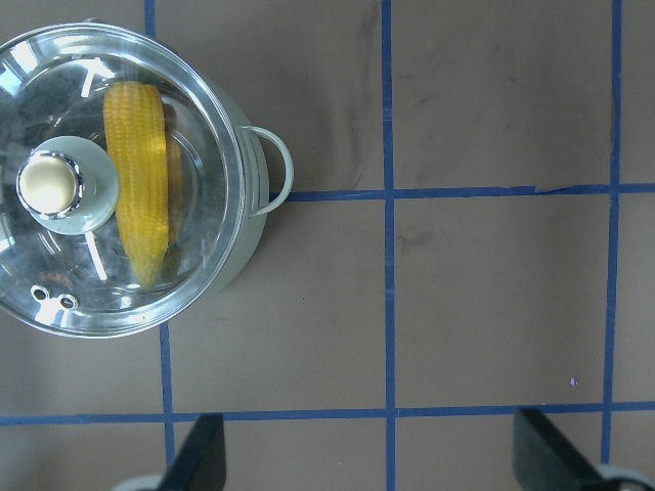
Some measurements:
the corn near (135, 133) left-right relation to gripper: left
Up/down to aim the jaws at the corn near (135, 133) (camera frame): up
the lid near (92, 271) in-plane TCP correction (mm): left by 203 and up by 17
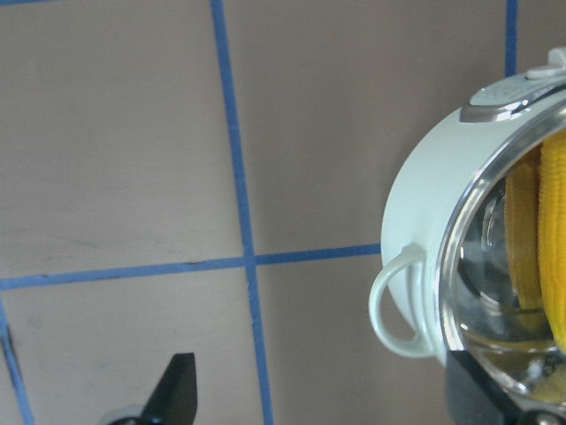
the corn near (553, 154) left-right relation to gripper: right
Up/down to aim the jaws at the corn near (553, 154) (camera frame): up
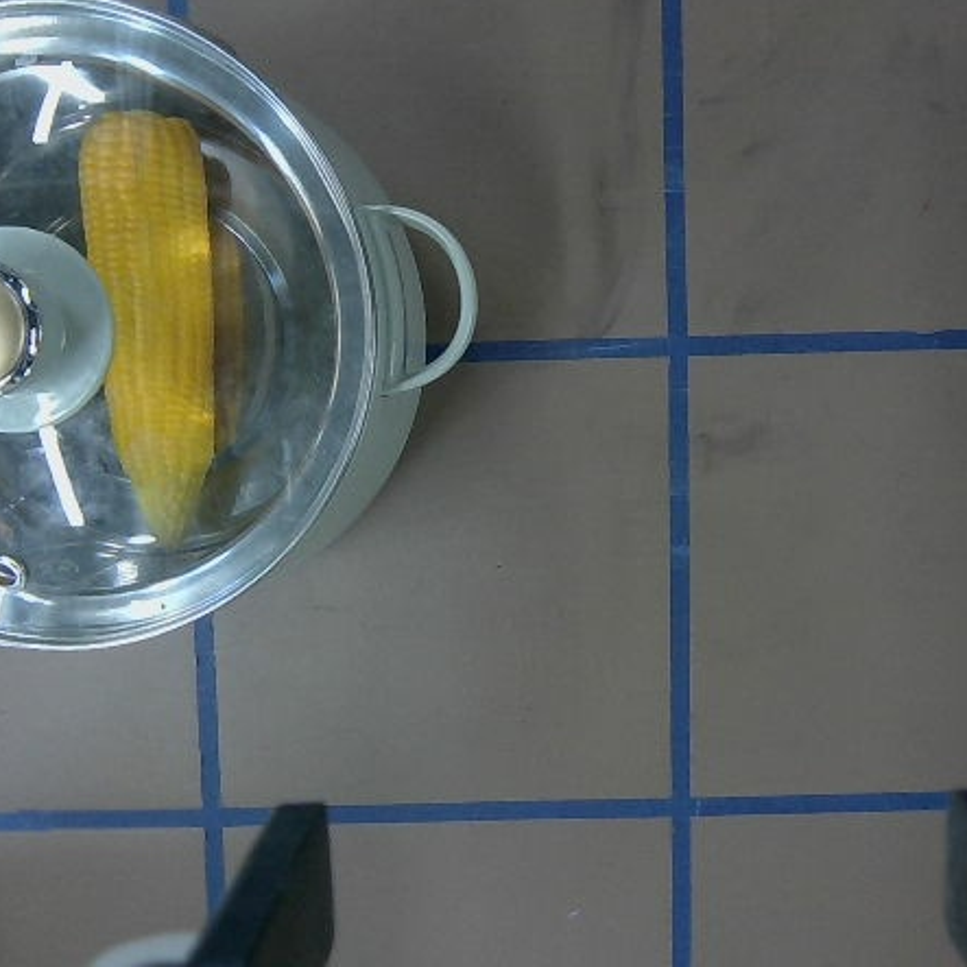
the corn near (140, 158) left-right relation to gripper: left
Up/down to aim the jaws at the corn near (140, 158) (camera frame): up
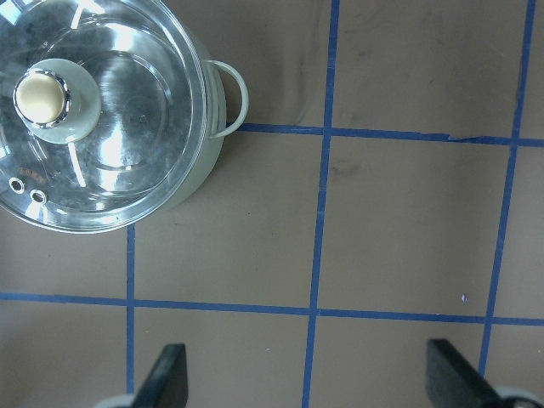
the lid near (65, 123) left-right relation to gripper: left
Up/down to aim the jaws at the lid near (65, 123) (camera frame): up
